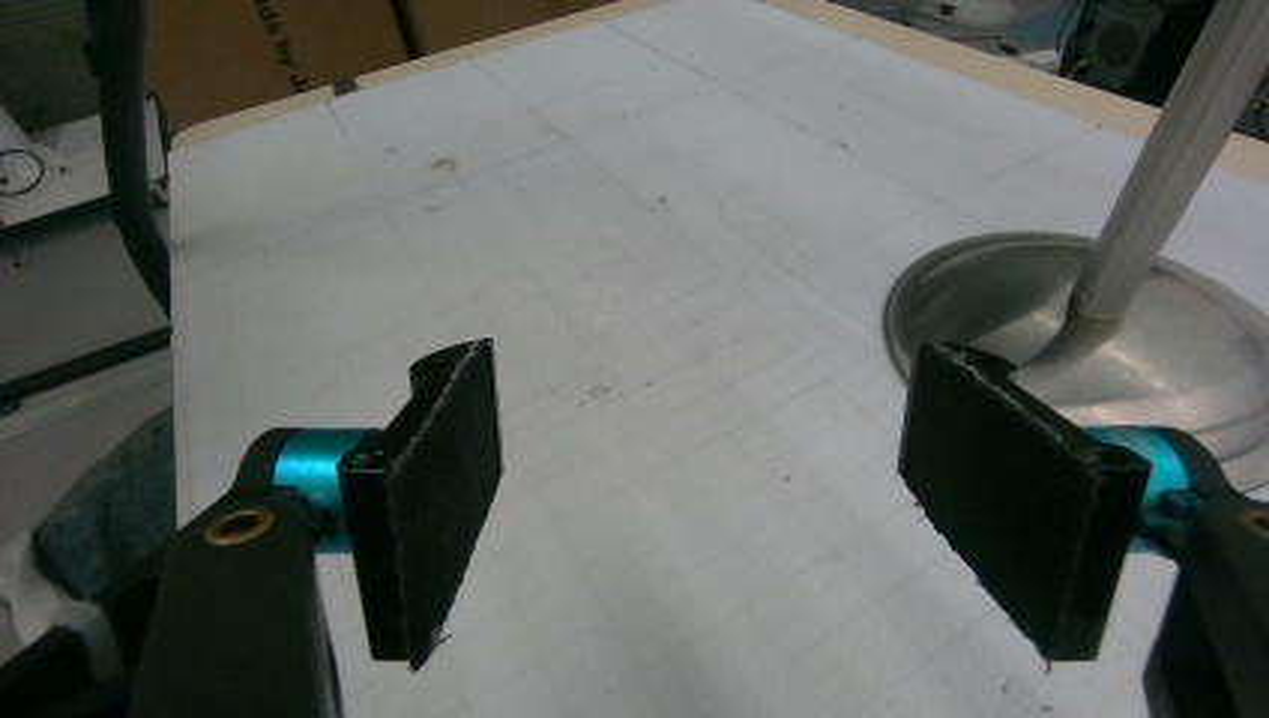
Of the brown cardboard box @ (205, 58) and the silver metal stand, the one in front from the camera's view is the silver metal stand.
